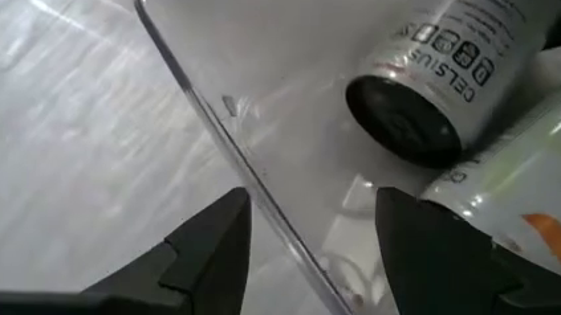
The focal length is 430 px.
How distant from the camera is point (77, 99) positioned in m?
0.225

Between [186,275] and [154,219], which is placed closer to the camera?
[186,275]

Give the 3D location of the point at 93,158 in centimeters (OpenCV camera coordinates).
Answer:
(-9.3, 0.0, 21.4)

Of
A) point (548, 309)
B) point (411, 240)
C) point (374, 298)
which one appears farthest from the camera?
point (374, 298)

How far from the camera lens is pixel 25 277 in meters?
0.197

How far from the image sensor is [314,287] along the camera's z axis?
0.191m

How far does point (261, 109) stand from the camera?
219 millimetres

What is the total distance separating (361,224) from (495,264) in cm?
13.2

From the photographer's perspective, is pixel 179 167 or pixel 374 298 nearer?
pixel 374 298

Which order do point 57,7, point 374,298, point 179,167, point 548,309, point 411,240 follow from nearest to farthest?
point 548,309 → point 411,240 → point 374,298 → point 179,167 → point 57,7

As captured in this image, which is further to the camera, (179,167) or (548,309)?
(179,167)

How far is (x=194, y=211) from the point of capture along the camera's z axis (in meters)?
0.203

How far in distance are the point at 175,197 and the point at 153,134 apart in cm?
3.6

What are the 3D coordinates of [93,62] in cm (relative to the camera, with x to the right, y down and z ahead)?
(-10.2, -5.2, 23.1)

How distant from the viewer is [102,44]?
0.235 meters

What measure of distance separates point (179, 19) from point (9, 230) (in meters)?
0.138

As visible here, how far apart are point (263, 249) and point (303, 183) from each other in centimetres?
3.6

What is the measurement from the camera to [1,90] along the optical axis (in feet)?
0.749

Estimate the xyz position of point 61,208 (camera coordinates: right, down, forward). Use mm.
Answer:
(-105, 24, 206)

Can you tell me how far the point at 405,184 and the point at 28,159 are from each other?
0.186m

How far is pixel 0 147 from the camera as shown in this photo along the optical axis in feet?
0.714

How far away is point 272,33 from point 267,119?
5.2cm

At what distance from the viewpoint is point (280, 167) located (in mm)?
208
